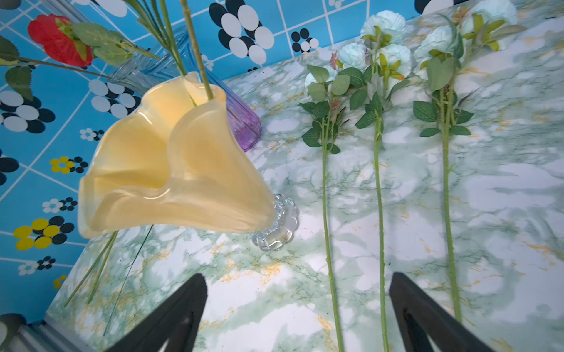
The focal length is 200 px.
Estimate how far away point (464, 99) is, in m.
0.31
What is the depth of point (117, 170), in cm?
18.7
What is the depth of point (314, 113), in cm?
38.5
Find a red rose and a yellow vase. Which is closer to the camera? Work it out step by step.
Red rose: at (59, 37), depth ≈ 31.8 cm
Yellow vase: at (173, 172), depth ≈ 13.2 cm
Compare the depths: 13.2 < 31.8
Closer to the camera: yellow vase
